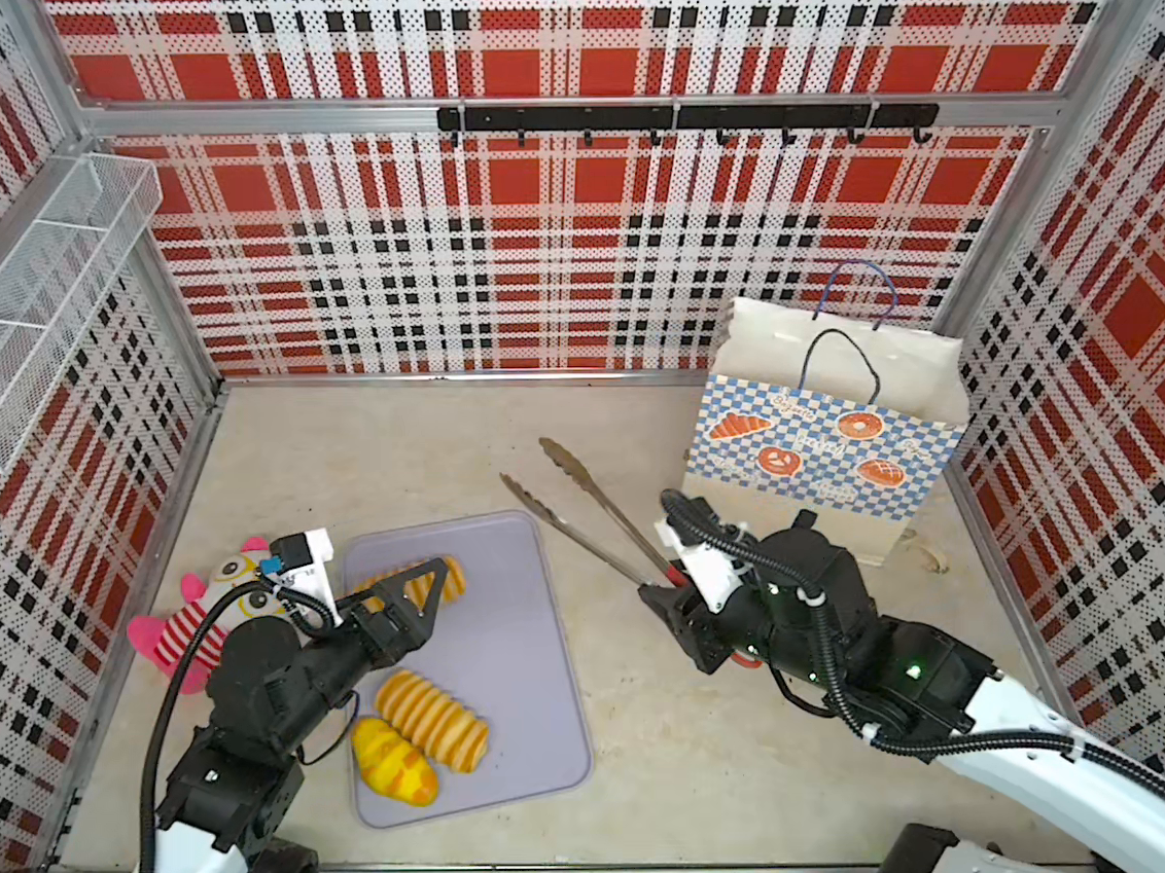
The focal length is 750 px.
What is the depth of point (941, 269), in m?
1.117
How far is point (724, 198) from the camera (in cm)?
104.0
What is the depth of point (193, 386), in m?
1.231
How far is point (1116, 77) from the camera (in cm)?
85.9
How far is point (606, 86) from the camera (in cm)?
90.9
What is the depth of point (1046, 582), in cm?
99.3
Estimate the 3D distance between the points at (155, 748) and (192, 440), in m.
0.717
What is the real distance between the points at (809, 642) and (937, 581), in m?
0.561
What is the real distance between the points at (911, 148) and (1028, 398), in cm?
37.0
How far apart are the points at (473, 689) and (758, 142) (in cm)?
77.4
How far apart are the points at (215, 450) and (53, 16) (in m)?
0.579
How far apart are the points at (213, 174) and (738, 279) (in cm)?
75.9
